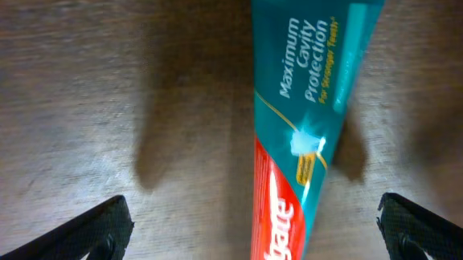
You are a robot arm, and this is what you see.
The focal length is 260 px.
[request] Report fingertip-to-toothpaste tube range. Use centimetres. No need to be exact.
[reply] 7 cm
